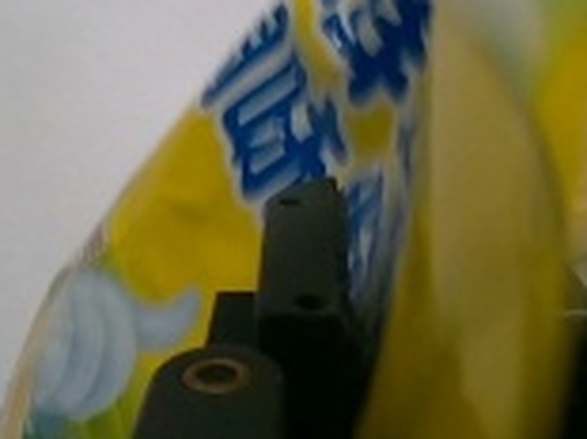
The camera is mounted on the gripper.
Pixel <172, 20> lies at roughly 29 cm from the camera.
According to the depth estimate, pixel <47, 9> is 26 cm from the camera.
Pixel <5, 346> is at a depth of 21 cm.
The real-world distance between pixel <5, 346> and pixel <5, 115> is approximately 7 cm.
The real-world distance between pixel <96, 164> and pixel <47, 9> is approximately 6 cm.
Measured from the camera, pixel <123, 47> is 27 cm away.
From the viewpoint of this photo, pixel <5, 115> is 24 cm away.
